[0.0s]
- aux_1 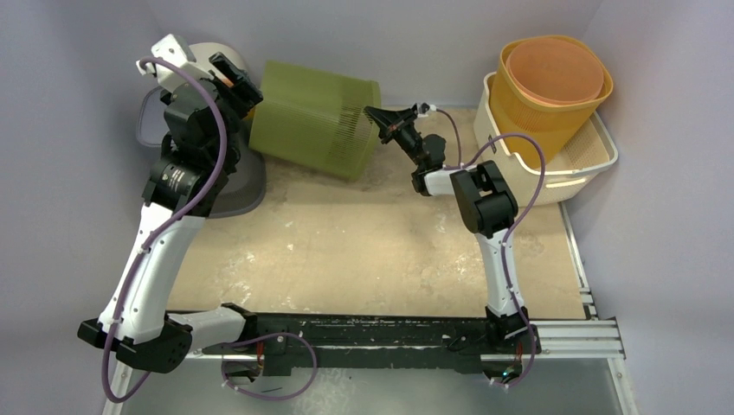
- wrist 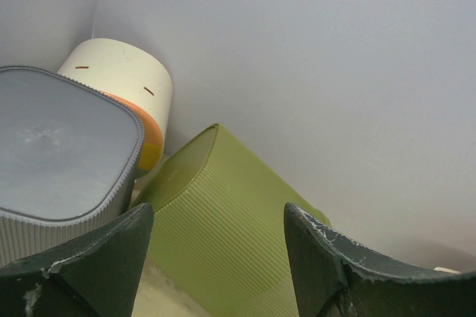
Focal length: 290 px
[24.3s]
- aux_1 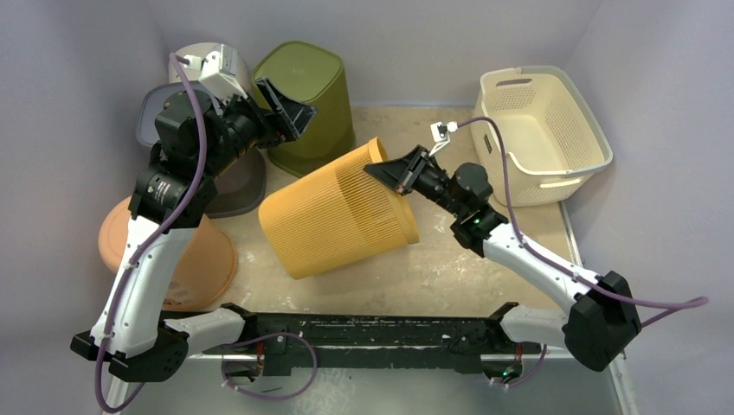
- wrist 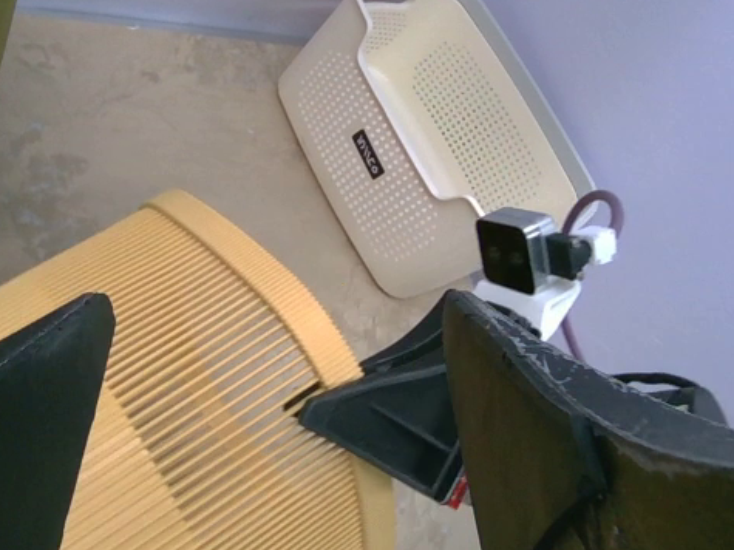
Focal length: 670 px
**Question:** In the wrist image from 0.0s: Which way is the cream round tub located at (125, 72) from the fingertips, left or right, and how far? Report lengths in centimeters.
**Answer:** Left 18.5 centimeters.

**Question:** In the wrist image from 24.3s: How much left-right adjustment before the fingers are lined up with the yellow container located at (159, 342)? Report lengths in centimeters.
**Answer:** Left 6.4 centimeters.

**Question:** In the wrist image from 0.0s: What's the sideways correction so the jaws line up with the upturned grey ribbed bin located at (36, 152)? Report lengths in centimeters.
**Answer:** Left 20.5 centimeters.

